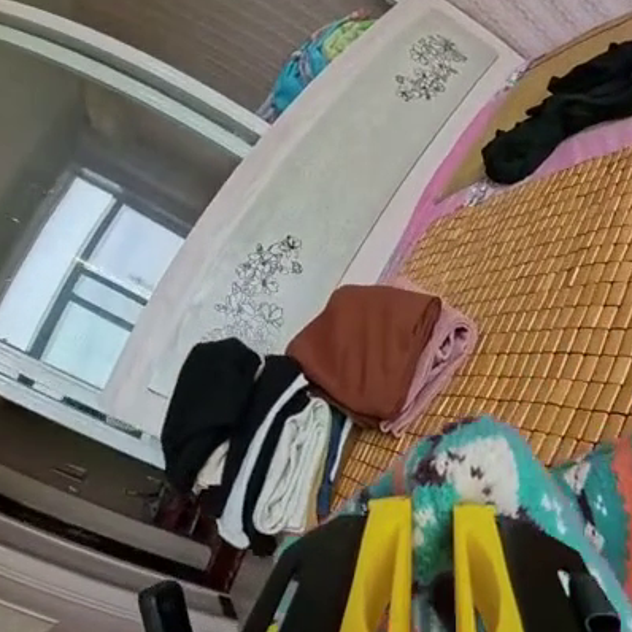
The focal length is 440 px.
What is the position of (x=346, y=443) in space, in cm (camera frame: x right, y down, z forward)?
(5.9, 25.2, 87.1)

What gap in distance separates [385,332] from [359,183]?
0.73m

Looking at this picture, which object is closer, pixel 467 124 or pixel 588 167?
pixel 588 167

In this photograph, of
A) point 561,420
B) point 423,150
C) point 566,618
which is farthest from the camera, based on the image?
point 423,150

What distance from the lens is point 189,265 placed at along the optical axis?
1228mm

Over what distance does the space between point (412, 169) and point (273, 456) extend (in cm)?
102.8

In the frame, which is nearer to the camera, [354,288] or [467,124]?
[354,288]

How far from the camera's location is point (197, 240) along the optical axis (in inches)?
49.01

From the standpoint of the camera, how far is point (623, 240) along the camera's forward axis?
0.55m

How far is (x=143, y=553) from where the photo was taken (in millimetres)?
3304

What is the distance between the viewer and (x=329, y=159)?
1.37 m

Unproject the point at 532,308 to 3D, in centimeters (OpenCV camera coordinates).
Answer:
(31.5, -2.7, 62.6)

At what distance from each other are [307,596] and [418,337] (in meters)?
0.68

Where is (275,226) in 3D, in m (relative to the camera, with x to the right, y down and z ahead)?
(-0.115, -0.251, 1.293)

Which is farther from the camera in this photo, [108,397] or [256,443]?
[108,397]

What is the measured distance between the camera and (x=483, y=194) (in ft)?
3.58

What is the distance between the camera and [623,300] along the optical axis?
0.48m

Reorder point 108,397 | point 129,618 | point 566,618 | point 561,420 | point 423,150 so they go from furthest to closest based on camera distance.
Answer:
point 129,618 > point 423,150 > point 108,397 > point 561,420 > point 566,618

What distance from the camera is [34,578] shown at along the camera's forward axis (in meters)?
1.99

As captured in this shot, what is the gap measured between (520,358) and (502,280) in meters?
0.22

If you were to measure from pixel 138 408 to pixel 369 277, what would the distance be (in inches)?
28.29

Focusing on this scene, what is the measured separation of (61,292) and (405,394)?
3.643ft

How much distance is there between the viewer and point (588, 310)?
51.8cm
